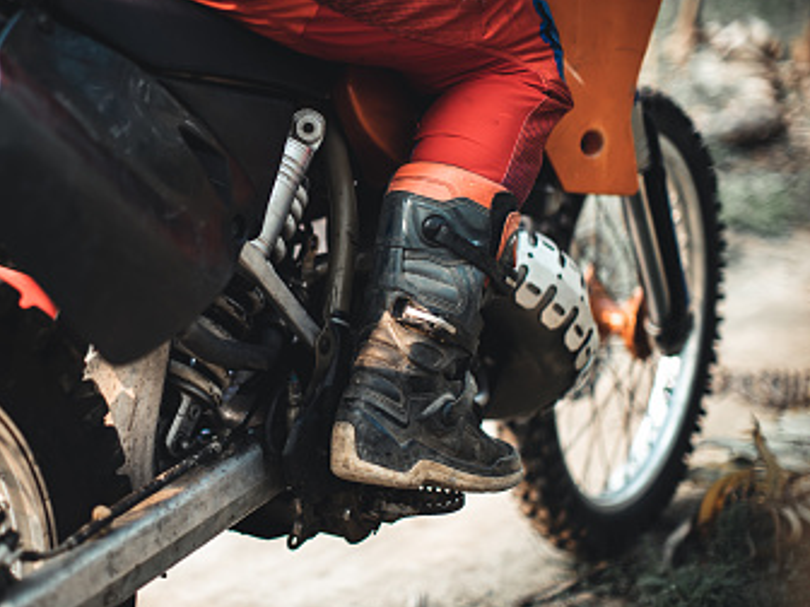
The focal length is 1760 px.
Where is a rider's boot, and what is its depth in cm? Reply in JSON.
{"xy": [427, 340], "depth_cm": 202.3}
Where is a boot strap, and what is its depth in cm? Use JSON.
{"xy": [473, 256], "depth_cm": 204.1}
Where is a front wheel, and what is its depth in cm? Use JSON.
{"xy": [627, 376], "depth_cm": 313.9}
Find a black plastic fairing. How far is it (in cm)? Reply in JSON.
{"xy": [104, 189], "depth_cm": 175.3}
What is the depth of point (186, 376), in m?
2.00
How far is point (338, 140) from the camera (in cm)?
211.5
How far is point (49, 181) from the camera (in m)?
1.71
